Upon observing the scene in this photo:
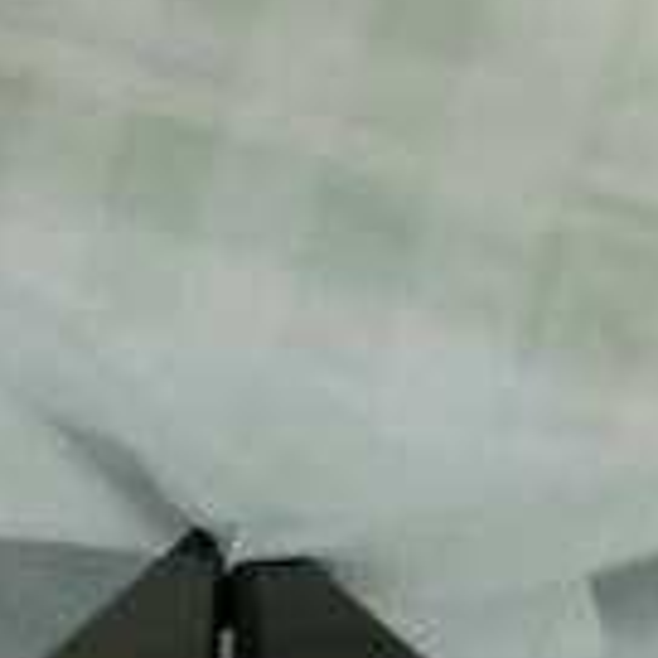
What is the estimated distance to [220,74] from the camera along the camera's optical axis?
1.289ft

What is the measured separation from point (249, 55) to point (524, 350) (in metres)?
0.140

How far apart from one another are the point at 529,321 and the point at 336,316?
6.4 cm

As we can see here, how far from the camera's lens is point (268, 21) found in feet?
1.277

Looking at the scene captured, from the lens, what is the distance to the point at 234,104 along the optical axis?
391mm

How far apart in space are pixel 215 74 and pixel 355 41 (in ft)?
0.168

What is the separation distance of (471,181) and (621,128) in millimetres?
48

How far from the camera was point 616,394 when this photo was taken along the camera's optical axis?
14.19 inches

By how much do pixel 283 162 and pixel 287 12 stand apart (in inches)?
2.07

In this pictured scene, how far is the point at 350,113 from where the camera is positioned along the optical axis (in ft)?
1.251

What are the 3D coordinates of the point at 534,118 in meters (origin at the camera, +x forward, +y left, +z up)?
(0.367, -0.066, 0.068)

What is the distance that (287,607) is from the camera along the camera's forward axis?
0.153 m

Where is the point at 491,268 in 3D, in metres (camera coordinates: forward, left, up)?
(0.370, -0.053, 0.020)

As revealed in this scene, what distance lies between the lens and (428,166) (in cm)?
37.5

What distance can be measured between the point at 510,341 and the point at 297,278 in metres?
0.075

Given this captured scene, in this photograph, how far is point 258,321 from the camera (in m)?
0.390

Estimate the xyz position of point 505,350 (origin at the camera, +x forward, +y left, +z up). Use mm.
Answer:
(369, -57, -7)

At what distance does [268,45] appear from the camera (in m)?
0.389
